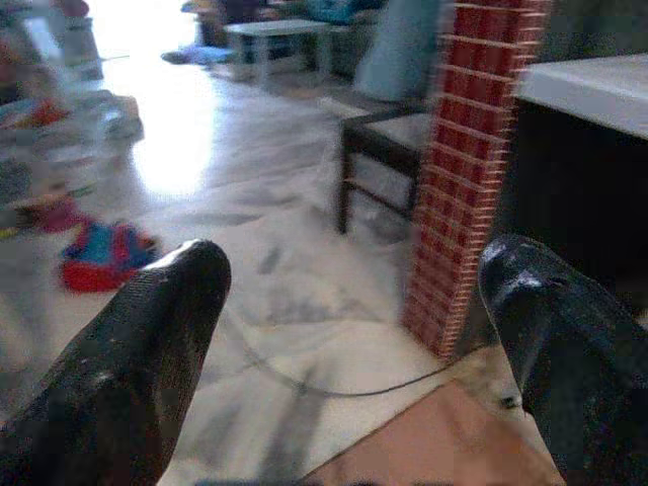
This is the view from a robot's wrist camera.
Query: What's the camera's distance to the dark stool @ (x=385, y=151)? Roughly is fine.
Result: ~112 cm
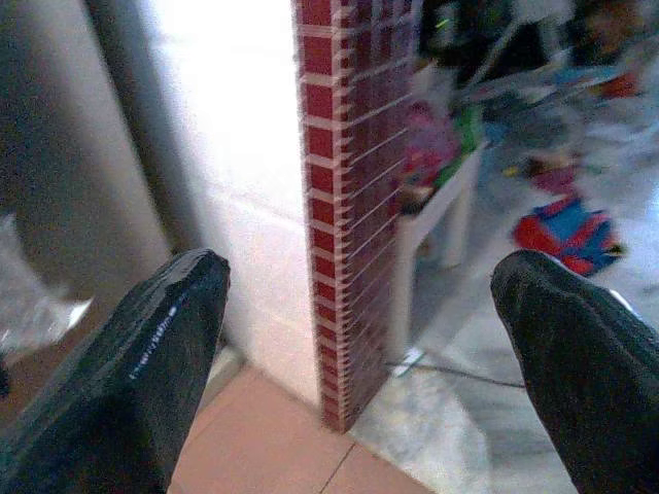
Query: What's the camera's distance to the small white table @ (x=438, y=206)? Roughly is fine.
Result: ~88 cm
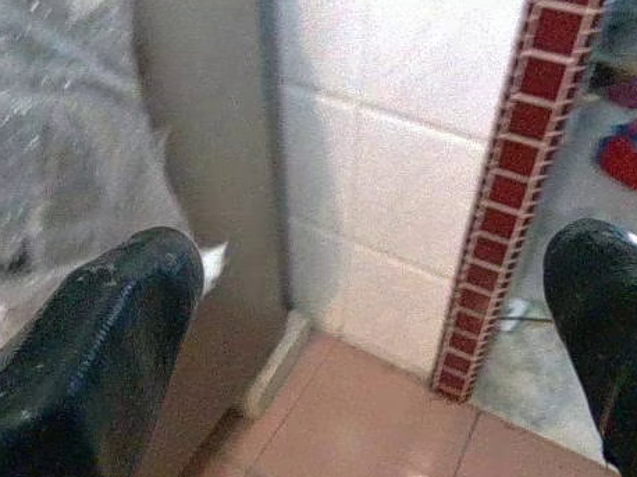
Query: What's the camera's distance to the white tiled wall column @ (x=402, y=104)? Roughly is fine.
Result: ~66 cm
